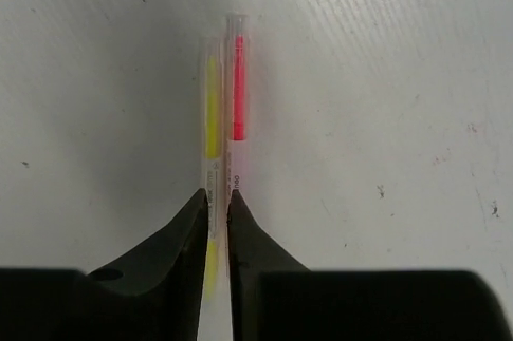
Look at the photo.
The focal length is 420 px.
[request] I need to line up with the red-pink pen. How far sideways?
[reply] right by 0.6cm
